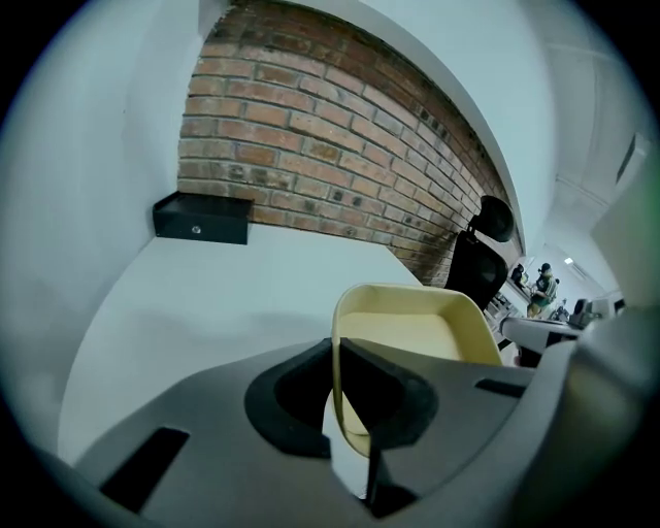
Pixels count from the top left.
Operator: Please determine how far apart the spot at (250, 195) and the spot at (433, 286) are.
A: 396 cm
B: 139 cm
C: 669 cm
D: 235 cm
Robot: B: 139 cm
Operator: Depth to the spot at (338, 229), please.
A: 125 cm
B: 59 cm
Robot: B: 59 cm
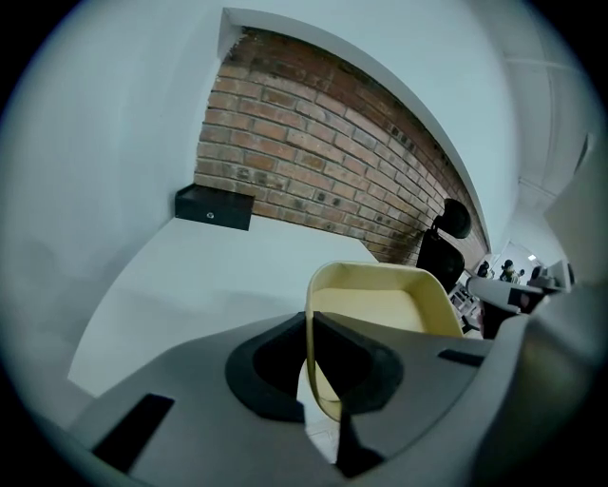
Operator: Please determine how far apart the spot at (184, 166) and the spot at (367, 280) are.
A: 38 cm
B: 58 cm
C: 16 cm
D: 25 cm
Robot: B: 58 cm
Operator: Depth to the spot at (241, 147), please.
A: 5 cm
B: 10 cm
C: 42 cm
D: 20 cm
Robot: C: 42 cm
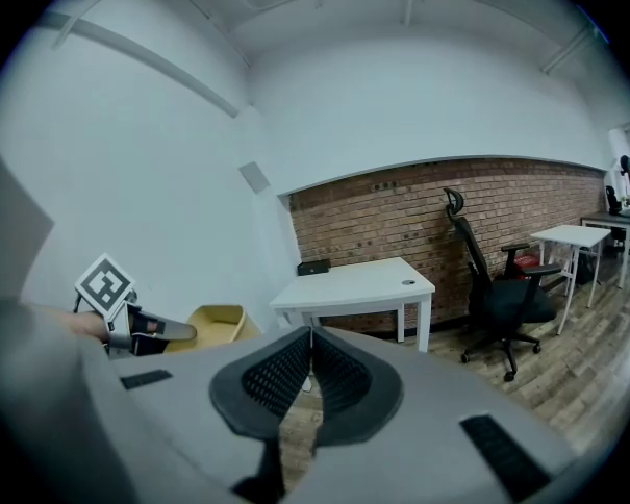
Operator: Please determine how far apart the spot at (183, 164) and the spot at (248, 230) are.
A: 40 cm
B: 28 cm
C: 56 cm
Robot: C: 56 cm
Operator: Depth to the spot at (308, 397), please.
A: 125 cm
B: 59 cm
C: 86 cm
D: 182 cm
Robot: C: 86 cm
